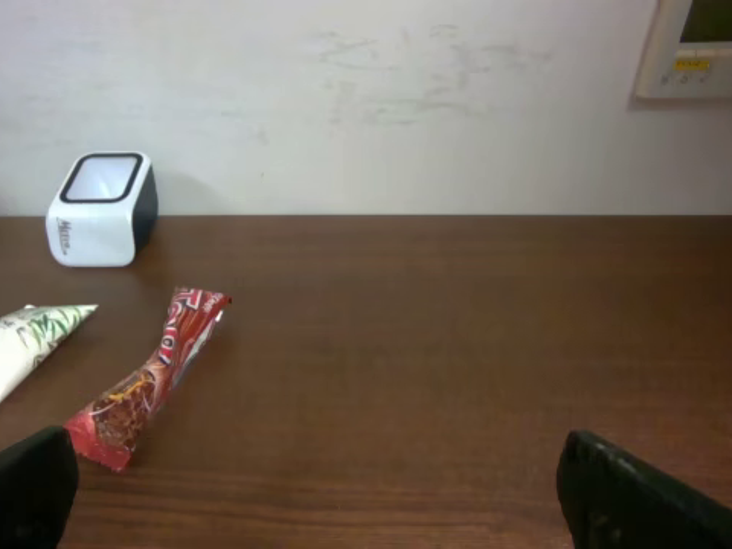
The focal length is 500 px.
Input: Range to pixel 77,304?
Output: 44.0 cm
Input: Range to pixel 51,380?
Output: 35.0 cm
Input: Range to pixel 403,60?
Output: 55.6 cm
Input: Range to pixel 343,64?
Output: 55.4 cm
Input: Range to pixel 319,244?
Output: 56.7 cm
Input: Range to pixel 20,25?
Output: 50.4 cm
